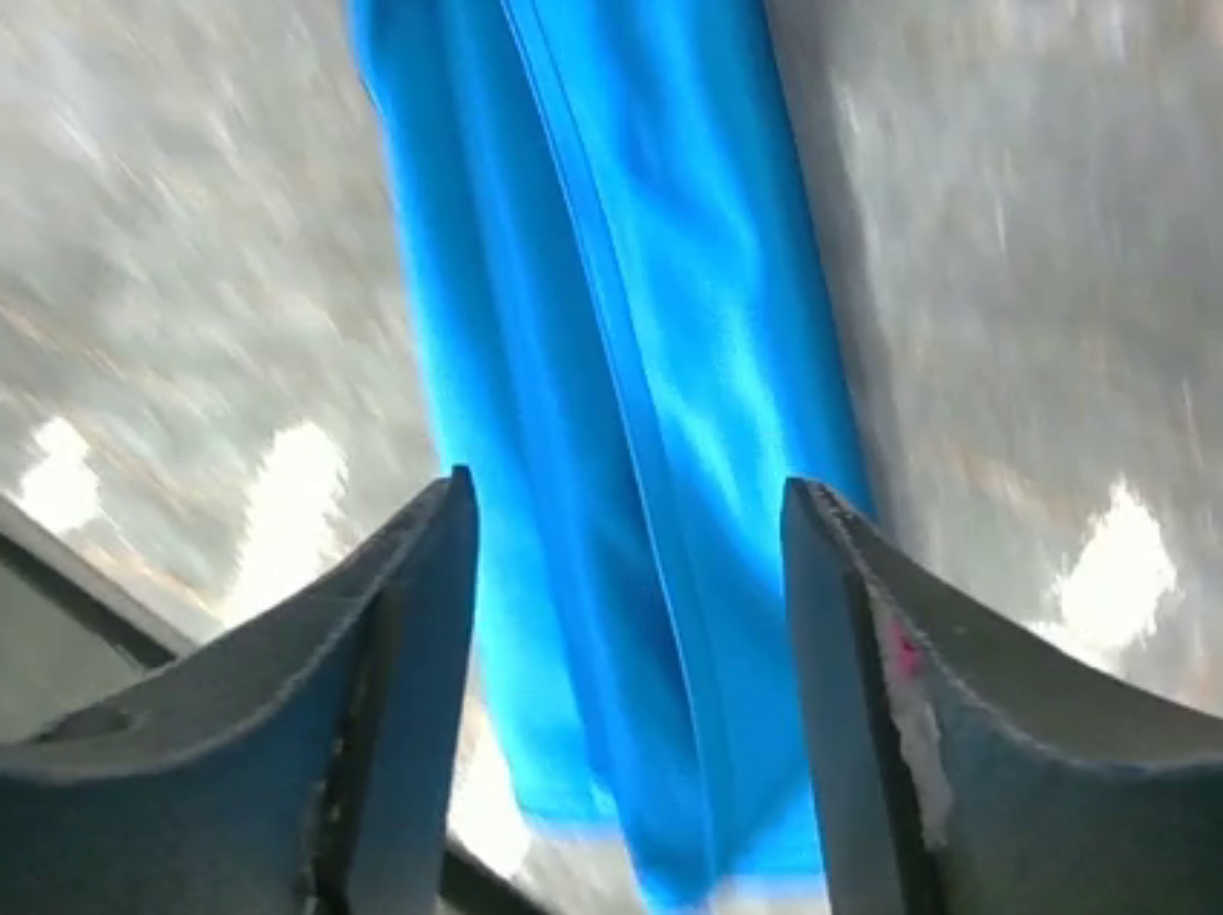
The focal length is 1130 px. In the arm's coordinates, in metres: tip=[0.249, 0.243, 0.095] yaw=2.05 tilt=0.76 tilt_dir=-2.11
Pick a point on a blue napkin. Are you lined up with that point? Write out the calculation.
Blue napkin: pixel (553, 1)
Where the gripper would land if lowered vertically: (787, 387)
Gap right in the picture: about -0.047 m
Gap up in the picture: about 0.068 m
Picture right, in the arm's axes = (cos(yaw), sin(yaw)) = (cos(2.05), sin(2.05)) = (-0.461, 0.887)
Picture up, in the arm's axes = (-sin(yaw), cos(yaw)) = (-0.887, -0.461)
Move = gap right * picture right + gap up * picture up = -0.047 * (-0.461, 0.887) + 0.068 * (-0.887, -0.461) = (-0.039, -0.073) m
New position = tip + move = (0.249, 0.243) + (-0.039, -0.073) = (0.210, 0.170) m
Length of the move = sqrt((-0.039)^2 + (-0.073)^2) = 0.083 m
Lined up (within 0.02 m)? 0.083 >= 0.02, so no
